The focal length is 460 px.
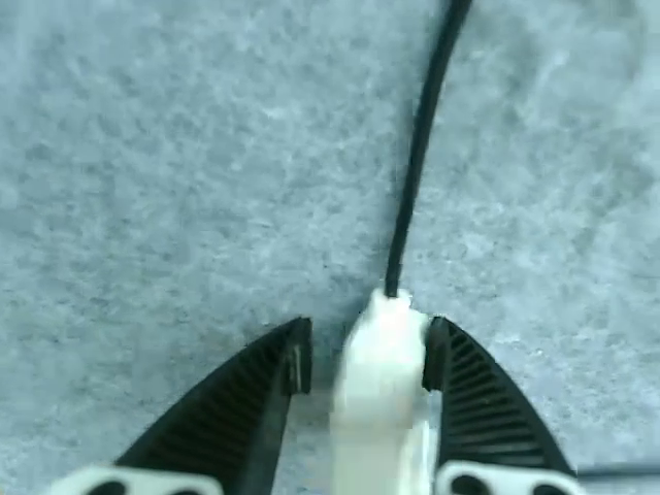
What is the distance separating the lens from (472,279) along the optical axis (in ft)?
0.377

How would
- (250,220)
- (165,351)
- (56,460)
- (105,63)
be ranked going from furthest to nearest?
(56,460) > (165,351) > (250,220) > (105,63)

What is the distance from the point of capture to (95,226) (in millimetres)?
102

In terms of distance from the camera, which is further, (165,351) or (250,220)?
(165,351)

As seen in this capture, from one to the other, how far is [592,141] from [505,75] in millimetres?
24

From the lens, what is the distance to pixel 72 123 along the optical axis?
89 millimetres

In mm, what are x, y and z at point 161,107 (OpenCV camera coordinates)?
(-34, -26, 87)

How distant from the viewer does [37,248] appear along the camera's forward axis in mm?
105

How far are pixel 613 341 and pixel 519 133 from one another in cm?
7.5

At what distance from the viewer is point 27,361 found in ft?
0.417

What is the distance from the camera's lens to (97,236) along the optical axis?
10.4cm

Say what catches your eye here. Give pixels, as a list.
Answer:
- white plug [380, 361]

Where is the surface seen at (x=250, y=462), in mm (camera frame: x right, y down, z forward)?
(-16, 38, 82)

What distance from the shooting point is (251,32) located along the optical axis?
80mm

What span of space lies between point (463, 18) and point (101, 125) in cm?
6.9

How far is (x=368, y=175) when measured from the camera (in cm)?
9.7

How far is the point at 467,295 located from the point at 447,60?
5.9 centimetres

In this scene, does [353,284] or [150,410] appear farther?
[150,410]
